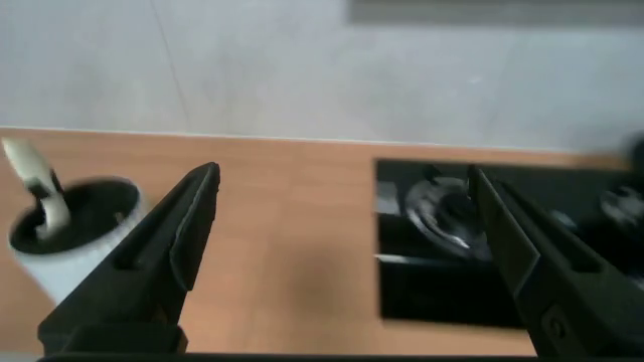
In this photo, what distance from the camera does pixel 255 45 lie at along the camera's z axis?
2.558 ft

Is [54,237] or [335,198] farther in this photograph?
[335,198]

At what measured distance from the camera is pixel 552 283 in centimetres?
7.6

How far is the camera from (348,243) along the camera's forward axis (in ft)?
2.03

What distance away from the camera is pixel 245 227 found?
65.8cm

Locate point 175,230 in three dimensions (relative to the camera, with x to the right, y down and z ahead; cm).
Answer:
(-3.8, 1.3, 8.6)

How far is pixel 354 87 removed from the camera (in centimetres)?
82.8

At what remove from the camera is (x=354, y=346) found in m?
0.47

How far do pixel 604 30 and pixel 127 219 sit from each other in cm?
97.1

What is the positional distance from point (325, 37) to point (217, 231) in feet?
1.61

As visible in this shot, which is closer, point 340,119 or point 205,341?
point 205,341

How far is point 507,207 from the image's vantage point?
3.78 inches

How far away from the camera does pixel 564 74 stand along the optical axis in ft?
2.53

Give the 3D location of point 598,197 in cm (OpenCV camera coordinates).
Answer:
(60.3, 3.9, 70.3)

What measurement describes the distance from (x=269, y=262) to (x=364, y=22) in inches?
21.64

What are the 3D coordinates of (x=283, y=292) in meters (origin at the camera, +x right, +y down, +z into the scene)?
(-0.060, 0.186, 0.543)

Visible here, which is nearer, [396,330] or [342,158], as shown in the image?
[396,330]

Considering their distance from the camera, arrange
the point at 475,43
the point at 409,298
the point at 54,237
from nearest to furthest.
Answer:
the point at 54,237, the point at 409,298, the point at 475,43

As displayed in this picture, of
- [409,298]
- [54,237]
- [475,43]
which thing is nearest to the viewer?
[54,237]

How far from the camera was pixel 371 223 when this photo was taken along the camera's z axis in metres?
0.66

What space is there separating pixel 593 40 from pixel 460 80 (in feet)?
0.91

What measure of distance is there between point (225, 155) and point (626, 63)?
972 millimetres

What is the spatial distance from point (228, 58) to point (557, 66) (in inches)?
30.73
